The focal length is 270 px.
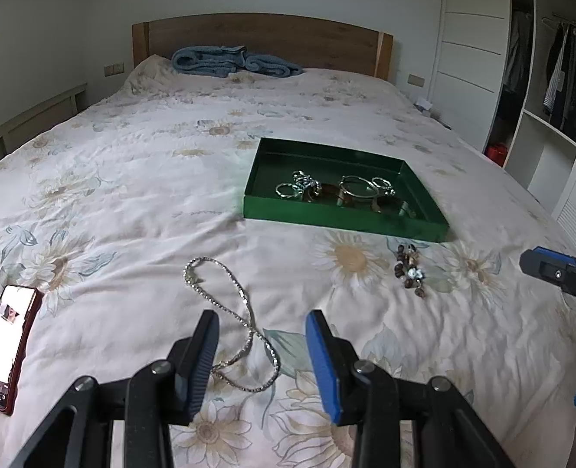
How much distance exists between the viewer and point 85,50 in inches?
46.83

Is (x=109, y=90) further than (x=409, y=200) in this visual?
Yes

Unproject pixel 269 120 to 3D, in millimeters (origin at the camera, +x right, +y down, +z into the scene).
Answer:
(-47, -317, 695)

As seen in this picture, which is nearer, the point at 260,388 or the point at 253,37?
the point at 260,388

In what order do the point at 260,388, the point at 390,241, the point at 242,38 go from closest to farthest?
the point at 260,388
the point at 390,241
the point at 242,38

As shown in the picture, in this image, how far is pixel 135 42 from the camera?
1257 millimetres

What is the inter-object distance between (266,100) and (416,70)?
164.9 centimetres

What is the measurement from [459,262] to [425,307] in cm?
12.0

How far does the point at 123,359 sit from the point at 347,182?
0.418m

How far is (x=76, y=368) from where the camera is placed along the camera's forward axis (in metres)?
0.160

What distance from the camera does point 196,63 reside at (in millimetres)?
1206

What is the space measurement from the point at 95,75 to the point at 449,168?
2.270 m

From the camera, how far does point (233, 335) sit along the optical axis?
218mm

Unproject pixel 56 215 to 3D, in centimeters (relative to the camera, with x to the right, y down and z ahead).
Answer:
(-36.1, -3.5, 30.2)

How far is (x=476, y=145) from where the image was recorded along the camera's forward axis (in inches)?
58.45

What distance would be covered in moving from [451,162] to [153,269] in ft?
2.559

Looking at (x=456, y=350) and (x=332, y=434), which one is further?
(x=456, y=350)

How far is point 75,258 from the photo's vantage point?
0.821ft

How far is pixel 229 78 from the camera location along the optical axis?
126.7 centimetres

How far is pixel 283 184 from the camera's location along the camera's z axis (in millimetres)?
414

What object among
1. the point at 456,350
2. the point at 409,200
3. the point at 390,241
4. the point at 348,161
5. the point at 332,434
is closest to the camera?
the point at 332,434

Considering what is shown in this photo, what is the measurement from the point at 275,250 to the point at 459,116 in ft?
6.848

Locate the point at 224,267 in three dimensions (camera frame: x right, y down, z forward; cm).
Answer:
(-6.7, 3.6, 27.4)
